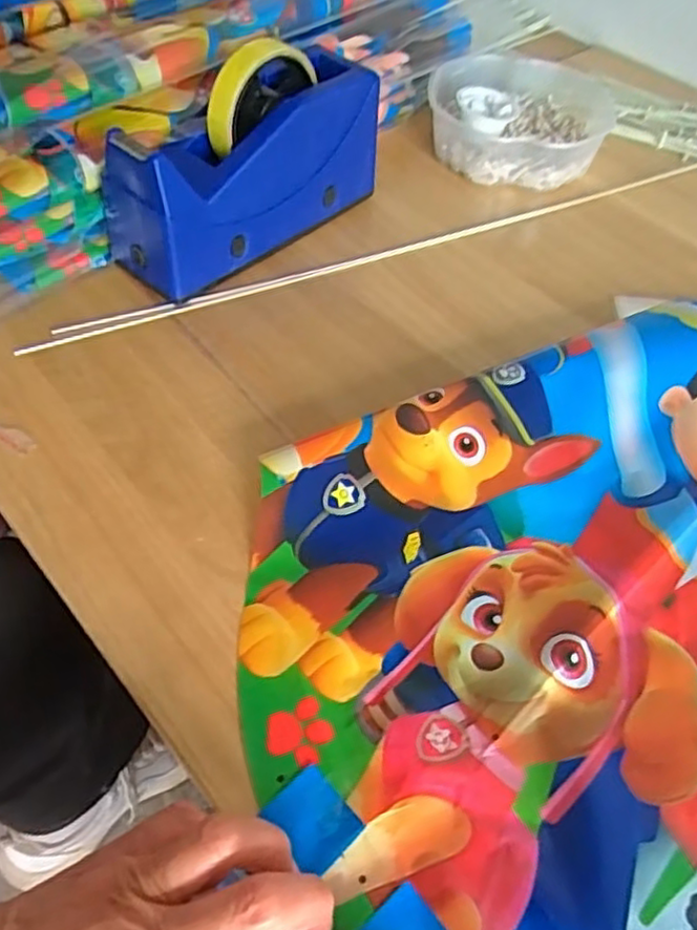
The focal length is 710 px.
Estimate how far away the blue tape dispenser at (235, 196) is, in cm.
47.5
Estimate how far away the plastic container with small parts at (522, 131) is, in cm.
60.4
